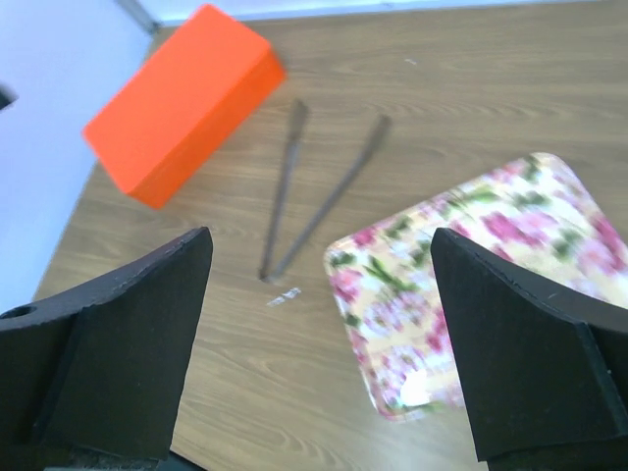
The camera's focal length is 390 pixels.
The depth at the surface at <501, 401> is 10 centimetres.
Looking at the surface at <250, 296> and the surface at <481, 264>, the camera sits closer to the surface at <481, 264>.
Between the surface at <400, 40> and the surface at <473, 455>, the more distant from the lens is the surface at <400, 40>.
The distance between the lens and the surface at <415, 451> is 40 centimetres.
The surface at <416, 301> has a depth from the camera of 46 centimetres.
A straight line from the surface at <416, 301> to the surface at <481, 264> would be 37 centimetres long.
A straight line from the surface at <501, 401> to the surface at <400, 40> would be 71 centimetres long.
